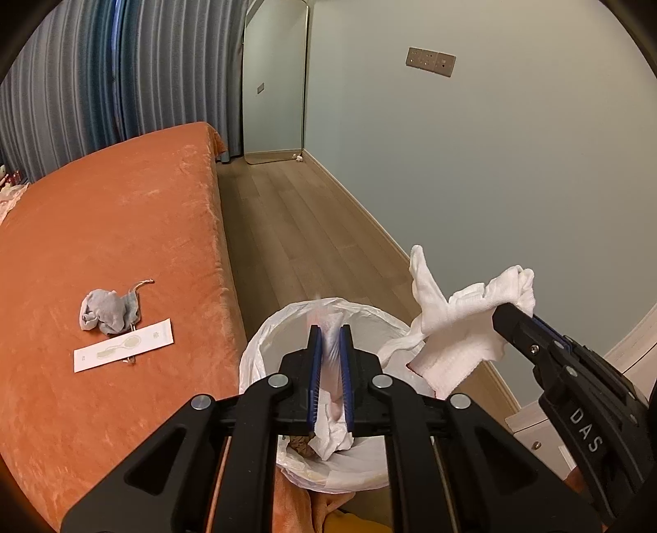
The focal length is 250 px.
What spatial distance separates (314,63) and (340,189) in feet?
3.404

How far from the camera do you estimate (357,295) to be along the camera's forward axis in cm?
105.4

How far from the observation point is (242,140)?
178.2 centimetres

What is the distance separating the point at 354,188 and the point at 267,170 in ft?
2.463

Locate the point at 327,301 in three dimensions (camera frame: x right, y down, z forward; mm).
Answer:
(-2, 50, 355)

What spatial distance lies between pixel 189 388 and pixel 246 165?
6.228ft

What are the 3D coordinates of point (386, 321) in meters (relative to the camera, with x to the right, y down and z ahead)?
(0.082, 0.079, 0.351)

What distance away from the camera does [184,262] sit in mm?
422

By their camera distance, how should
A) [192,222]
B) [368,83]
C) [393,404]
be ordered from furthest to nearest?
[368,83]
[192,222]
[393,404]

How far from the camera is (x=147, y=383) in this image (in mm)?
256

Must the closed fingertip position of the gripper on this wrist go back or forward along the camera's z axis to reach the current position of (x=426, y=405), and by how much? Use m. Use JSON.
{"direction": "back", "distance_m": 0.058}

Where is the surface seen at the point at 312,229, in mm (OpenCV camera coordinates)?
(-87, -193, 1330)

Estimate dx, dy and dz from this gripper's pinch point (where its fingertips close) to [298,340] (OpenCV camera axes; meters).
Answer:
(-0.043, 0.072, 0.225)

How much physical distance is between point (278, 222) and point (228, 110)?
1.075m

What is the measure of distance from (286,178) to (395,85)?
3.404 ft

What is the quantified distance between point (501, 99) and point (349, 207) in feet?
3.530

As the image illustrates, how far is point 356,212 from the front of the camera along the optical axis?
4.768 ft

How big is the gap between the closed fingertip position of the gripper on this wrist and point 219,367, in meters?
0.251

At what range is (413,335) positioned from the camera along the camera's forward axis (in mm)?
159

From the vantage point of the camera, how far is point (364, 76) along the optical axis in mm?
1049

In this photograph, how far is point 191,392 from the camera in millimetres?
266

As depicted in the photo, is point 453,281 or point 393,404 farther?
point 453,281

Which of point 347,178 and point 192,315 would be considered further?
point 347,178

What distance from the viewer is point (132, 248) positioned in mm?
427

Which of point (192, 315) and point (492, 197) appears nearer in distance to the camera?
point (192, 315)

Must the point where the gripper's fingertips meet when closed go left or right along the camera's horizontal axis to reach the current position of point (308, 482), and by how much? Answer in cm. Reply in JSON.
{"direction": "left", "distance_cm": 2.2}

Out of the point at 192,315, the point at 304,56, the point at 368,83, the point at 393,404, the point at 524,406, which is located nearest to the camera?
the point at 393,404
